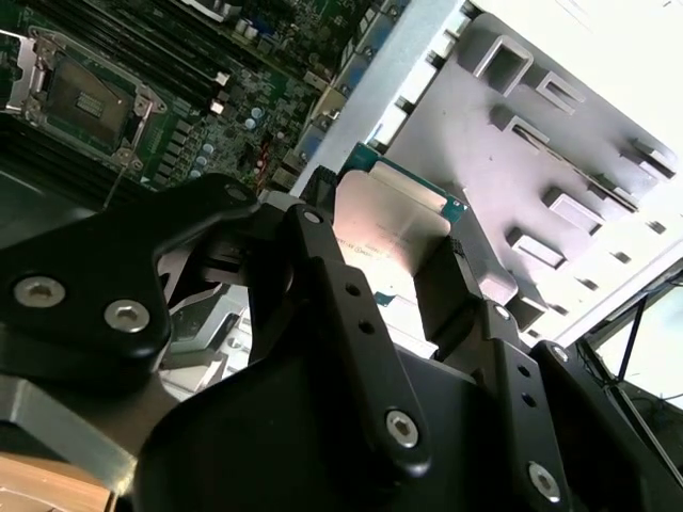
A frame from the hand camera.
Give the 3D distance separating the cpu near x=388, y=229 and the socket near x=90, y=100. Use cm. Straight line: 29.1 cm.
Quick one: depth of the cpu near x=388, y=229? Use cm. Roughly 14.8 cm.
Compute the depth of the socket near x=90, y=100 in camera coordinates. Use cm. It's about 31.9 cm away.
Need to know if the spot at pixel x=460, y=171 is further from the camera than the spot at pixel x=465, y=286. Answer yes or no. Yes
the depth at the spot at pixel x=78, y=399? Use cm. Maybe 6.1 cm.
